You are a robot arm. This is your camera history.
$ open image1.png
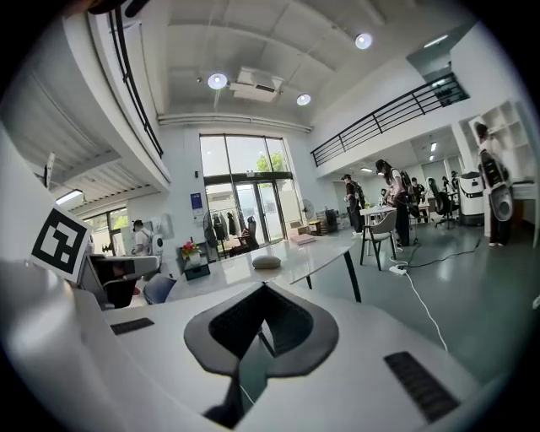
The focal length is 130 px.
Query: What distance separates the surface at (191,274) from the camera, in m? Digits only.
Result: 0.65
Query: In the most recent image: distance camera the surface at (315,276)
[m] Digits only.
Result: 1.81
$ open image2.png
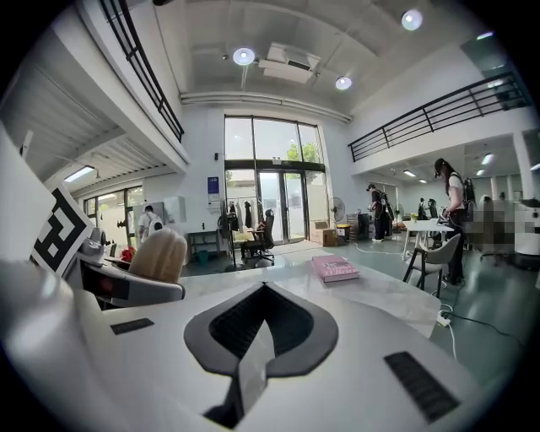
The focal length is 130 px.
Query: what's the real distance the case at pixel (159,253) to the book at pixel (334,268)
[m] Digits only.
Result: 0.63
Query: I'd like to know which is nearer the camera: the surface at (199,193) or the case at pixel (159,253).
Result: case at pixel (159,253)
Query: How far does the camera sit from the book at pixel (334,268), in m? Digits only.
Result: 0.53
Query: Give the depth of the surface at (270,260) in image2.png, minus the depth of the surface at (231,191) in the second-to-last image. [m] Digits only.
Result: -1.49
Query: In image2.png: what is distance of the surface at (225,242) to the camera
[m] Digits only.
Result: 3.18
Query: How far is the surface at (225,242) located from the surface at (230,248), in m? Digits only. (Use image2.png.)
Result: 0.20
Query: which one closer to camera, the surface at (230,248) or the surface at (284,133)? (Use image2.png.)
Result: surface at (230,248)
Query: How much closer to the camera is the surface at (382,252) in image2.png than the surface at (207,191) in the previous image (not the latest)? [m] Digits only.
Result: 1.44
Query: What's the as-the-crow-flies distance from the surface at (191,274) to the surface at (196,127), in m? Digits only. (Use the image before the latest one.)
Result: 4.83
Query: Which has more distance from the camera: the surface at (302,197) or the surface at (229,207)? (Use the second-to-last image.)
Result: surface at (302,197)
